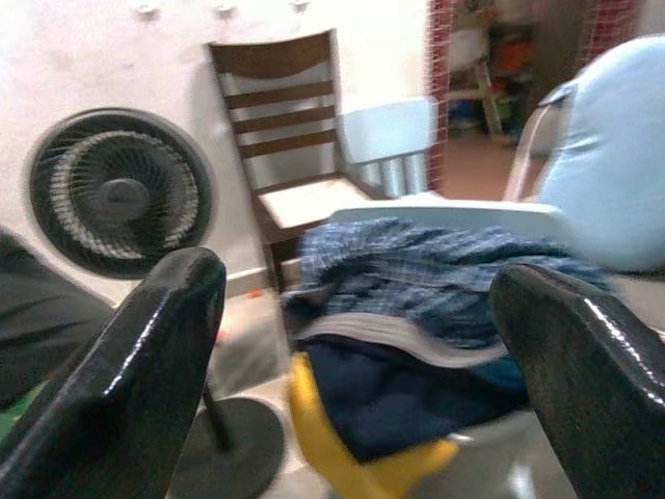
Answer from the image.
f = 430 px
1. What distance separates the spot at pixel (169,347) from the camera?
67 millimeters or so.
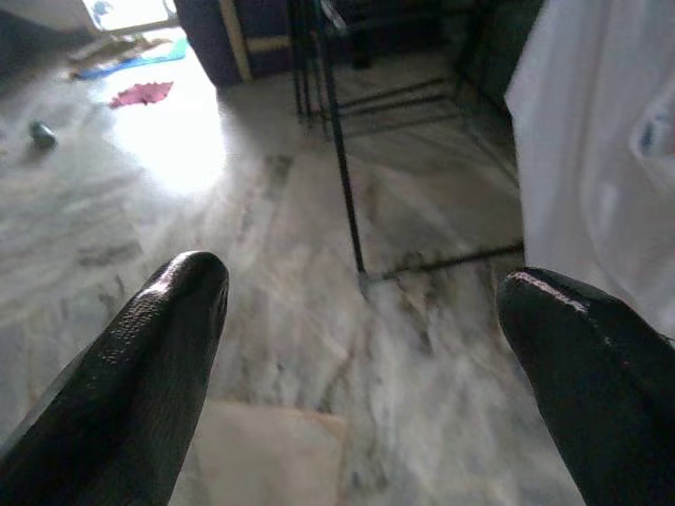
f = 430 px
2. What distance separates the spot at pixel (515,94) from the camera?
560 millimeters or so.
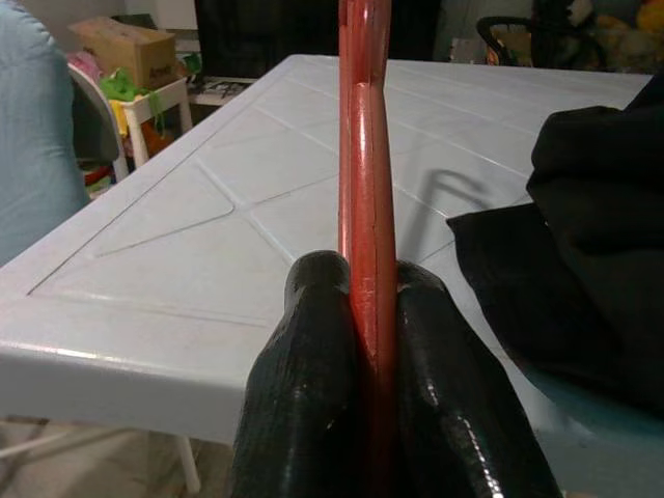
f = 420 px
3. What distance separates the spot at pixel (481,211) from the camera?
278 millimeters or so.
